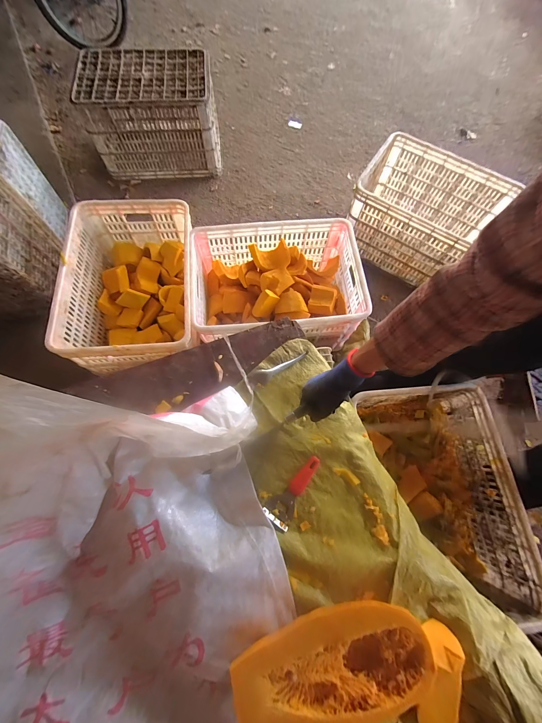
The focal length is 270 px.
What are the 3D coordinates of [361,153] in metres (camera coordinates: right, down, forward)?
(0.481, -1.105, 1.449)

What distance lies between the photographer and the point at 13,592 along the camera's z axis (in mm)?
449

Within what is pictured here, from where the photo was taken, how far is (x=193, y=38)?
1.673 meters

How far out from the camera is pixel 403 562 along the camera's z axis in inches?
21.06

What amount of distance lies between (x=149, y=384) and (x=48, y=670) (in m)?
0.503

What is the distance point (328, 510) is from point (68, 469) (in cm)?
48.0

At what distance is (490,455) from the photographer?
2.349ft

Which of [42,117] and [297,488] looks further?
[42,117]

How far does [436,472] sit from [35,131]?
233.6 cm

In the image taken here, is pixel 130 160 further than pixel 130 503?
Yes

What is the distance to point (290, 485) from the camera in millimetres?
573

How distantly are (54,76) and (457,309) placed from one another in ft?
8.073

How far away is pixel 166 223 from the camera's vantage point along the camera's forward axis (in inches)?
39.07

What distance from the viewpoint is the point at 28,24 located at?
161.2 centimetres

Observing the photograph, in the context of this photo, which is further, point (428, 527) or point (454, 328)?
point (428, 527)

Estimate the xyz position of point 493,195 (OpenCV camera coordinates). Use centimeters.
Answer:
(85.4, -63.9, 105.0)

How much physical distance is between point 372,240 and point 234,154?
88.5cm

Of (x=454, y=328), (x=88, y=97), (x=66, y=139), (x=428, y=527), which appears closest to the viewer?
(x=454, y=328)

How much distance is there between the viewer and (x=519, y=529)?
2.088 feet

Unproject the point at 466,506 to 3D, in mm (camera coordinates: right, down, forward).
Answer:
(552, 409, 774)

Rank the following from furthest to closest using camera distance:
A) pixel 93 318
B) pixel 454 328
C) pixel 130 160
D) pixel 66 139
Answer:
pixel 66 139
pixel 130 160
pixel 93 318
pixel 454 328

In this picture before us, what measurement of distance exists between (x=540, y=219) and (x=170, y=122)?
139.8 cm

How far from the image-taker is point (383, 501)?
57.8cm
